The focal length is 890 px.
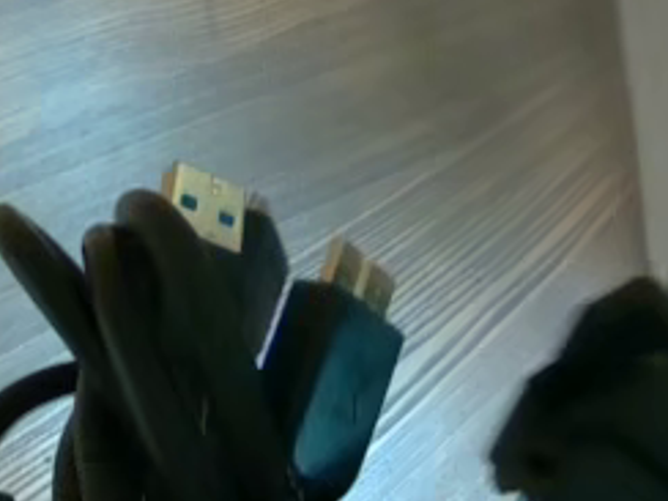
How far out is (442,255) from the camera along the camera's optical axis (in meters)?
0.619

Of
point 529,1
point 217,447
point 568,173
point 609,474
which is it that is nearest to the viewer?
point 217,447

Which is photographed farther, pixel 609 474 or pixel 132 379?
pixel 609 474

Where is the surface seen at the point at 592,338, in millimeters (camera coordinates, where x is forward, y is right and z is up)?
(157, 42, -14)

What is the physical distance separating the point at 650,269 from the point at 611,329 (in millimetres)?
782

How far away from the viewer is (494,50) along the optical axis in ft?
2.147

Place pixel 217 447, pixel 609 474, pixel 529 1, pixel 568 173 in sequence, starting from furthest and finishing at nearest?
pixel 568 173 → pixel 529 1 → pixel 609 474 → pixel 217 447

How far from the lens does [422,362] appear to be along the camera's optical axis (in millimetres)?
608

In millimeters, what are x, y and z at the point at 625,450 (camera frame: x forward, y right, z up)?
(133, 40, -28)

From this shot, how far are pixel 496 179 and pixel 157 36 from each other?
1.065 ft

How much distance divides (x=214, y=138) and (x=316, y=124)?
8.0 centimetres

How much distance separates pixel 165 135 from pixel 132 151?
23 millimetres

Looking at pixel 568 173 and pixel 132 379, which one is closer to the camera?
pixel 132 379

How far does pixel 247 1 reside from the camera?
0.461m

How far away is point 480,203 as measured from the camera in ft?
2.141

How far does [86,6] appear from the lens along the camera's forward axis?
1.256ft

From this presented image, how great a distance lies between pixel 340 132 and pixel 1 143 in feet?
0.739

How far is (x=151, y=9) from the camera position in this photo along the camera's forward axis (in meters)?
0.412

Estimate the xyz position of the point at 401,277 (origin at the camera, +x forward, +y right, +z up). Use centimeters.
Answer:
(58.3, 3.9, -1.7)

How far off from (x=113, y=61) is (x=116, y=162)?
0.047 meters

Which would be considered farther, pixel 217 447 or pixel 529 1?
pixel 529 1

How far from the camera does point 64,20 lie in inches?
14.73

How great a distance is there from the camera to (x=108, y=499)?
0.092 metres
